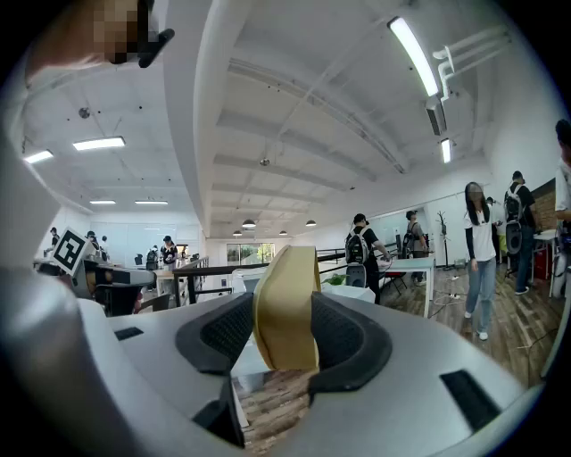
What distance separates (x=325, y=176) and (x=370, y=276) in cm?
404.8

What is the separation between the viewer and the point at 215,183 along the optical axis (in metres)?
4.562

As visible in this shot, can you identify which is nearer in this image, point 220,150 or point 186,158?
point 186,158

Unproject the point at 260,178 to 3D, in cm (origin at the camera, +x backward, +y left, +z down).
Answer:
(-469.2, 88.1, -167.5)

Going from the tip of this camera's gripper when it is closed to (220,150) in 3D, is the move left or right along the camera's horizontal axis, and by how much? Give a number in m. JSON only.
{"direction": "left", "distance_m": 1.654}

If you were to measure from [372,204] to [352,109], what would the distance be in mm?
3990

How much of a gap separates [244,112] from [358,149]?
303.2 centimetres

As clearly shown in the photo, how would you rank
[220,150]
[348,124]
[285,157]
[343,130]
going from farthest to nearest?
[285,157], [220,150], [343,130], [348,124]

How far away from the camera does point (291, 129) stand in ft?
8.535

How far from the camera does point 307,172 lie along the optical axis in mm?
4543

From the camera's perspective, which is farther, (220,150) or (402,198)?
(402,198)

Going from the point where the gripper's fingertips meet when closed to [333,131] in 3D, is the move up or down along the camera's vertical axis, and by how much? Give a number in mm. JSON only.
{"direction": "up", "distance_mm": 2211}

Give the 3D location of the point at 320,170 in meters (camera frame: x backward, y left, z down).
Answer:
(-4.356, -1.246, -1.896)

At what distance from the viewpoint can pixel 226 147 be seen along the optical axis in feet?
9.856

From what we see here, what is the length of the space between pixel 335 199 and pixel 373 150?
10.534 ft

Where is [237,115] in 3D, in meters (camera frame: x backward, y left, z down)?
(-2.107, 0.902, -2.122)

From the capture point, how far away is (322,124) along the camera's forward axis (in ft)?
8.058

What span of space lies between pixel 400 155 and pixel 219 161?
17.287 feet

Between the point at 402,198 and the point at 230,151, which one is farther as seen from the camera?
the point at 402,198

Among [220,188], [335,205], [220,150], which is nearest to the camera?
[220,150]

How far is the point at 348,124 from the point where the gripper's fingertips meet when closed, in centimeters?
319.4

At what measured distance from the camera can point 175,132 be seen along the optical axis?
2.729ft

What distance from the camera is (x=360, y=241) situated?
5.300 ft

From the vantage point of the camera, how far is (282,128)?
2.492m

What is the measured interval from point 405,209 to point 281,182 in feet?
15.291

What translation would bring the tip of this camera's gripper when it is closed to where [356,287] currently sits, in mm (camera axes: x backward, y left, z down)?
(-950, -649, 507)

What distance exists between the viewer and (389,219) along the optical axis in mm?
4411
